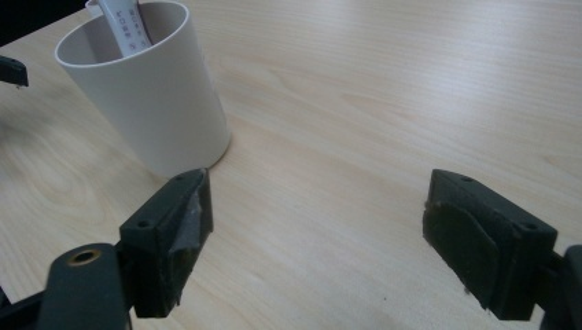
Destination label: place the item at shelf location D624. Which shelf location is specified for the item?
D624
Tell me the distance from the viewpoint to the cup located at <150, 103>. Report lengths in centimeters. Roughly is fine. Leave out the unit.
17
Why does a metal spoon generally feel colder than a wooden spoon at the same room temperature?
Metal conducts heat away from the hand more quickly than wood does.
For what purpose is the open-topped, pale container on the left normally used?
It is normally used to hold drinks or small items.
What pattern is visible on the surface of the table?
Light wood grain
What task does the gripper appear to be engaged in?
Approaching items on a tabletop
